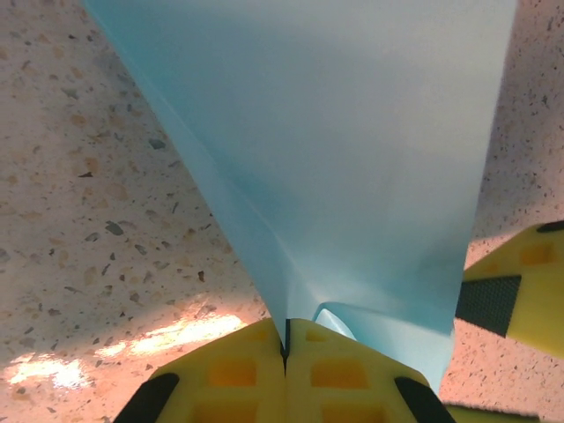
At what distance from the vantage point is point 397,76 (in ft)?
0.415

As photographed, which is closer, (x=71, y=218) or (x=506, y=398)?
(x=71, y=218)

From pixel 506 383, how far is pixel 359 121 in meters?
0.176

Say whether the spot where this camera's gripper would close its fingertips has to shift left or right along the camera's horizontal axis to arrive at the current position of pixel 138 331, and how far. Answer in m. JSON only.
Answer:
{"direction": "left", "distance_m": 0.045}

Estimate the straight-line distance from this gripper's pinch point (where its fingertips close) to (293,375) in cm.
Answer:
3.1

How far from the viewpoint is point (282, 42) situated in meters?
0.108

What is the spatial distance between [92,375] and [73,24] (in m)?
0.096

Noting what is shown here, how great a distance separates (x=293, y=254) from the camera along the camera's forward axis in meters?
0.124

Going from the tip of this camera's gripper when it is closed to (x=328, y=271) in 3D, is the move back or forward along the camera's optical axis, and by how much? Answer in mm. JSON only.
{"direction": "forward", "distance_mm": 36}

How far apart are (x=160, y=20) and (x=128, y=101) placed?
0.078 feet

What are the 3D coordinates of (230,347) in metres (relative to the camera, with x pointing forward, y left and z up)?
(0.073, 0.011, -0.029)

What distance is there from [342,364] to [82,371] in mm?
78

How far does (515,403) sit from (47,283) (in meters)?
0.245

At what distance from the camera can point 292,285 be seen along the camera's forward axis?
0.406 ft

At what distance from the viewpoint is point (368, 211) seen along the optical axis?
0.132 m

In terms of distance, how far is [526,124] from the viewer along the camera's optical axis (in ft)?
0.516

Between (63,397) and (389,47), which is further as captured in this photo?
(389,47)

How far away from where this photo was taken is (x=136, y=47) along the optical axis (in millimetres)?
91

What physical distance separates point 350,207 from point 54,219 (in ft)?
0.309

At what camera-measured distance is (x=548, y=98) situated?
0.160 metres

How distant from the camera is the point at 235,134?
10.9cm

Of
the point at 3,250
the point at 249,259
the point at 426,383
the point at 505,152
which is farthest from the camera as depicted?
the point at 505,152

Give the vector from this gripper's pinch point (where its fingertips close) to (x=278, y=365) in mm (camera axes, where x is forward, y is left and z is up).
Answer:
(-27, 2, 5)

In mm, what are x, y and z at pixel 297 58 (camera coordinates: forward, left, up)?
(111, -5, 50)

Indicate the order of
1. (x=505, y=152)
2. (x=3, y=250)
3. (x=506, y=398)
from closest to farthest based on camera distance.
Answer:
(x=3, y=250)
(x=505, y=152)
(x=506, y=398)

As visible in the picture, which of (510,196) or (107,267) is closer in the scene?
(107,267)

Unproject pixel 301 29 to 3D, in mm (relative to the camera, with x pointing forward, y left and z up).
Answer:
(109, -6, 58)
